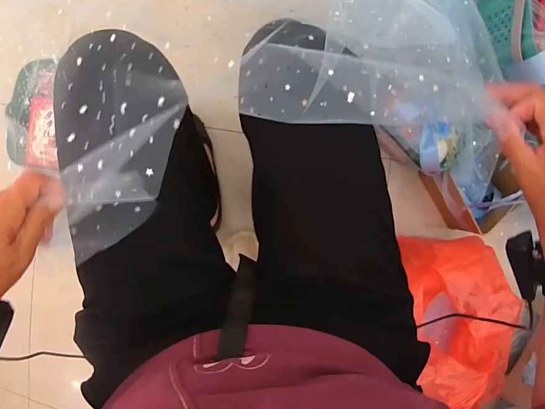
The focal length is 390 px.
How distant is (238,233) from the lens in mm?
827

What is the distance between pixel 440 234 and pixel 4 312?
2.948ft

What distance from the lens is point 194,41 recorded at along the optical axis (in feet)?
2.48

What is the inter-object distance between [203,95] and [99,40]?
431 mm

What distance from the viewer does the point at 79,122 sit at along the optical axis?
1.101 feet

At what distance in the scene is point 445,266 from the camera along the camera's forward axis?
63.6 cm

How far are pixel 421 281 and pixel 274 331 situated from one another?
436 mm

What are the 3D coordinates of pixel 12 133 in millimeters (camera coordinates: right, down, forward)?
(-507, -140, 626)

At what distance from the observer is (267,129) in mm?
457

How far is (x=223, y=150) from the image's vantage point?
2.599ft

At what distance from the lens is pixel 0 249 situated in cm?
23.7

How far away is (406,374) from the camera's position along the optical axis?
37.5cm

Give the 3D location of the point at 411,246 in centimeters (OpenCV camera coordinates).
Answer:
(28.7, 8.5, 74.3)

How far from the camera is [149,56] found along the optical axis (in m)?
0.35

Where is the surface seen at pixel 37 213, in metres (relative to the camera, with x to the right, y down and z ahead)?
(-0.189, 0.009, 0.271)
